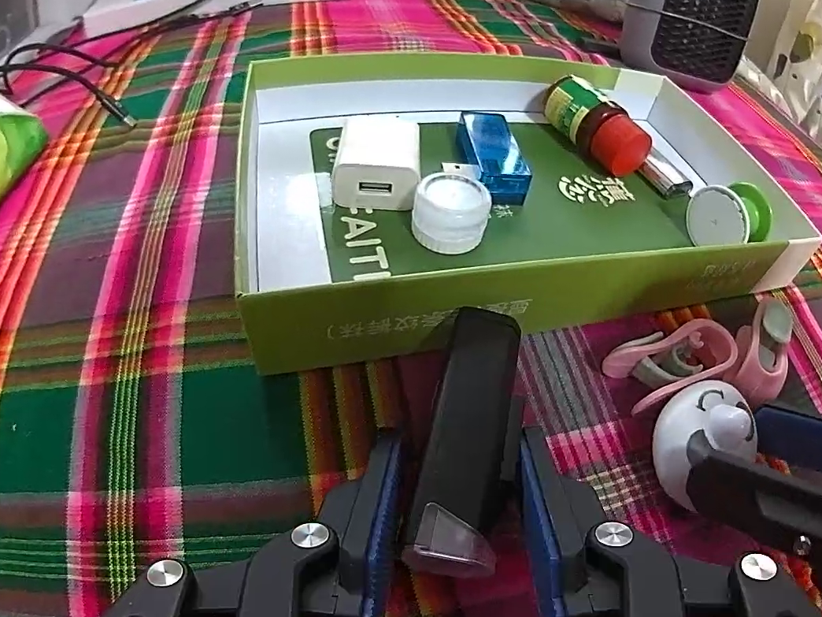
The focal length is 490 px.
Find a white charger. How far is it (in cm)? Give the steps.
Position in the image: (375, 164)
Endpoints: (334, 163), (419, 163)
Apparent span = 419 − 334 = 85 px
Real span ≈ 3.1 cm
Depth = focal length × real span / apparent span = 490 × 3.1 / 85 = 17.9 cm
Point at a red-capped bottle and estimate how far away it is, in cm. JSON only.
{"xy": [598, 123], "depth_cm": 21.4}
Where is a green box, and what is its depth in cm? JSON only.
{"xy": [390, 322], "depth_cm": 13.1}
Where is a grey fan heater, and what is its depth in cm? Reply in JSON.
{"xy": [688, 10], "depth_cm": 28.8}
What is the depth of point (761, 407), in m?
0.141
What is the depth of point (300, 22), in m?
0.309
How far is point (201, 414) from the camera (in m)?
0.125
